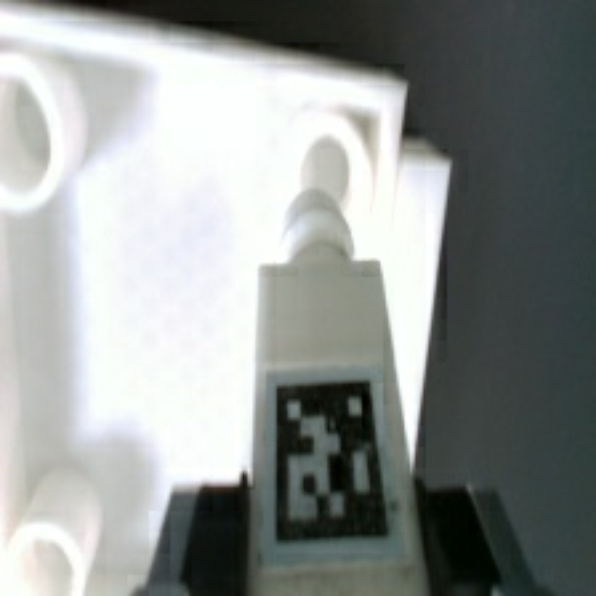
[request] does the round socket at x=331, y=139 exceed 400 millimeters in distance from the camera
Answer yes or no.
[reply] No
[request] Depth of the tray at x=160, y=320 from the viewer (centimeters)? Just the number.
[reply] 19
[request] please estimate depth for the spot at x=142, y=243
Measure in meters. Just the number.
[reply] 0.18
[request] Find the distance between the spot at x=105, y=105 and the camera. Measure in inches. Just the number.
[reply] 7
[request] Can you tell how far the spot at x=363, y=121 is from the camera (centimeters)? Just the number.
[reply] 17
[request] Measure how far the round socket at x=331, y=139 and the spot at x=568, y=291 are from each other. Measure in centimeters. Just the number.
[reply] 13
